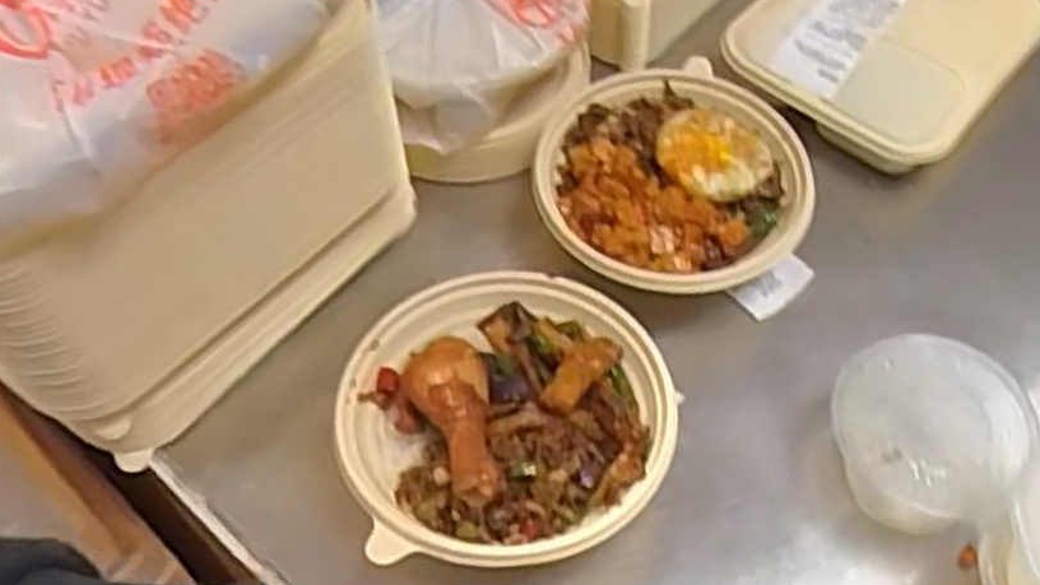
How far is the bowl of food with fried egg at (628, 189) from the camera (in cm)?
68.6
